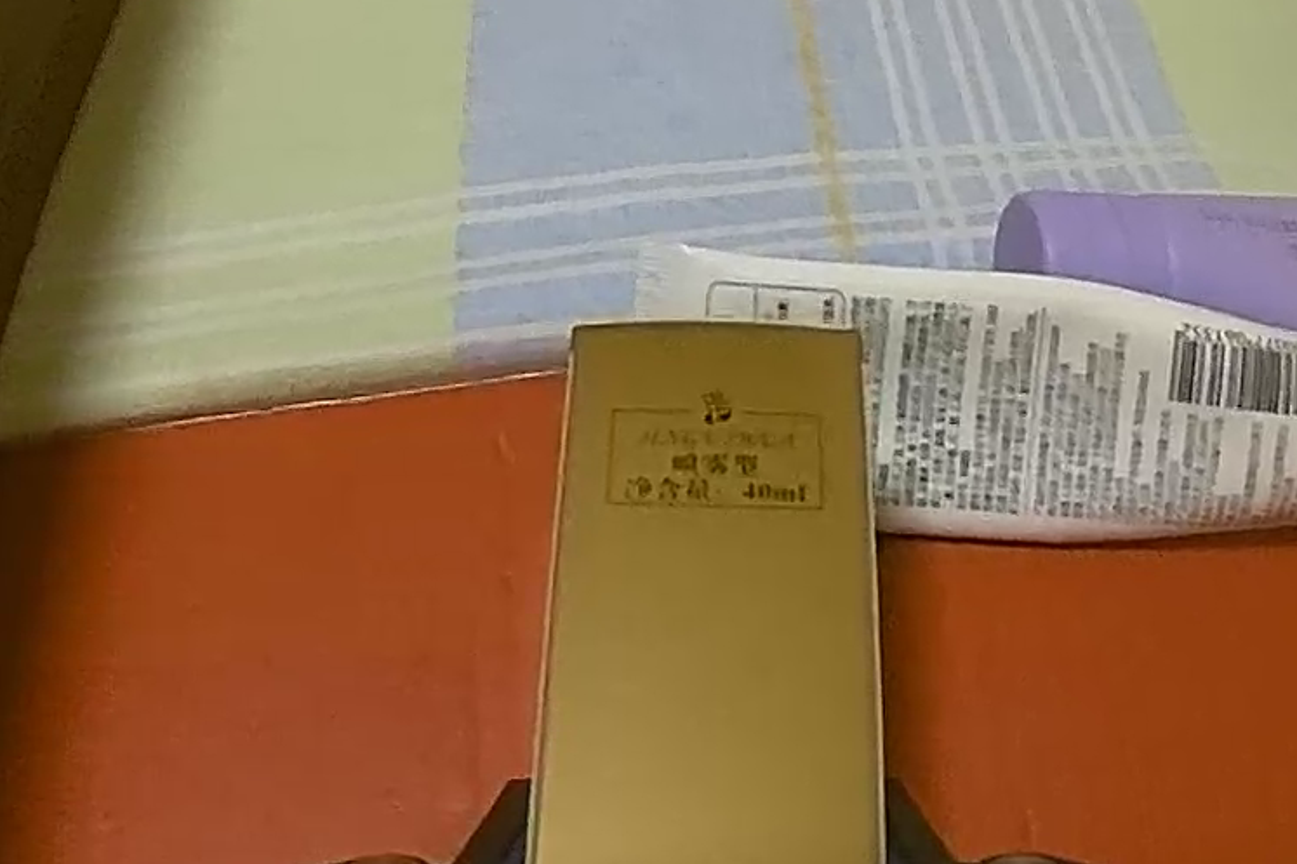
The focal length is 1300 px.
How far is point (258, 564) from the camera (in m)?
0.207
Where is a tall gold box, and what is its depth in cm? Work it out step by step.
Position in the image: (705, 845)
Edges: (538, 739), (881, 749)
Size in the image = √((881 - 538)² + (749 - 739)²) = 343 px
Actual size ≈ 3.4 cm
Depth = focal length × actual size / size in the image = 1300 × 3.4 / 343 = 12.9 cm
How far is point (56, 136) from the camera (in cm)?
24.6
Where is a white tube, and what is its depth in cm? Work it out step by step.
Position in the image: (1023, 405)
Edges: (1046, 541), (1068, 281)
Size in the image = √((1068 - 1046)² + (541 - 281)²) = 261 px
Actual size ≈ 4.1 cm
Depth = focal length × actual size / size in the image = 1300 × 4.1 / 261 = 20.4 cm
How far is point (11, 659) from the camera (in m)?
0.198
